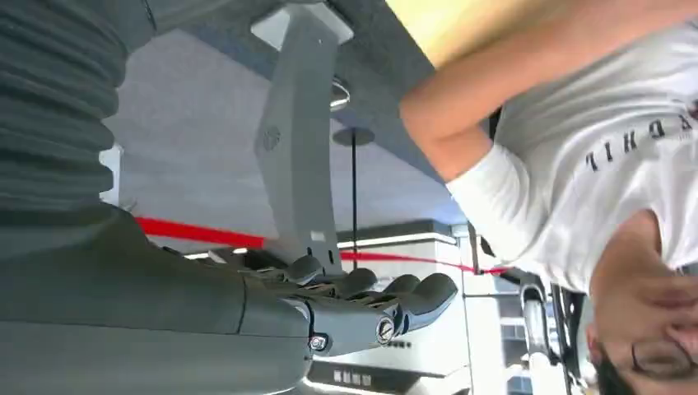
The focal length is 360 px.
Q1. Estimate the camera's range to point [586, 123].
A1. 60.3cm

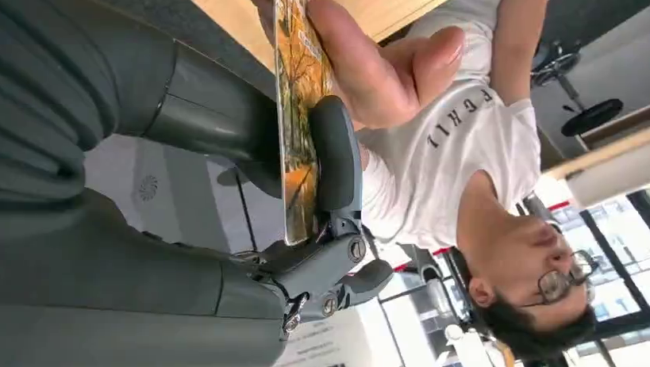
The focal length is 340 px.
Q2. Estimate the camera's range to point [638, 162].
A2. 204.7cm

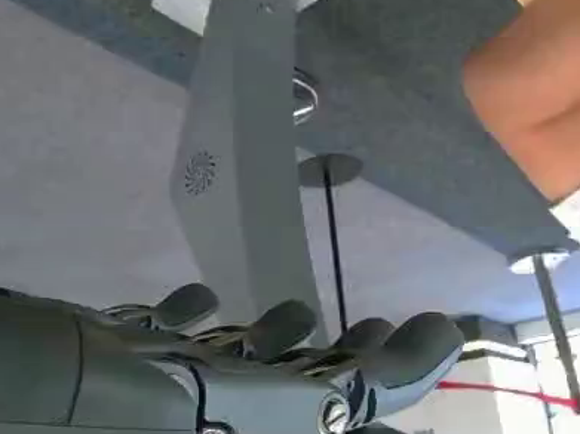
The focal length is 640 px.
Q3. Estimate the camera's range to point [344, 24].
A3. 174.0cm

